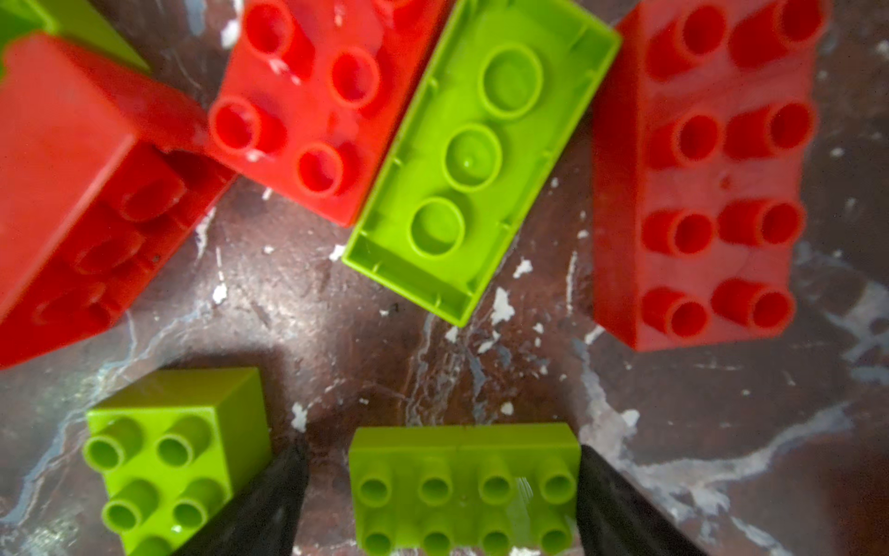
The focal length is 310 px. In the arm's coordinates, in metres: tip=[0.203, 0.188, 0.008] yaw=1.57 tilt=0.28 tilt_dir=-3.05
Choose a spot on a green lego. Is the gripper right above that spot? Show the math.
Green lego: pixel (464, 485)
Spot straight below the gripper: (429, 459)
Offset right in the picture ≈ 0.010 m
Offset up in the picture ≈ 0.001 m
Picture right, in the arm's axes = (cos(yaw), sin(yaw)) = (cos(1.57), sin(1.57)) = (0.001, 1.000)
Picture up, in the arm's axes = (-sin(yaw), cos(yaw)) = (-1.000, 0.001)
Move = offset right · picture right + offset up · picture up = 0.010 · (0.001, 1.000) + 0.001 · (-1.000, 0.001) = (-0.001, 0.010) m
New position = tip + move = (0.203, 0.188) + (-0.001, 0.010) = (0.202, 0.198) m
Distance to move = √((-0.001)² + 0.010²) = 0.010 m
Lined up (within 0.02 m)? 0.010 < 0.02, so yes
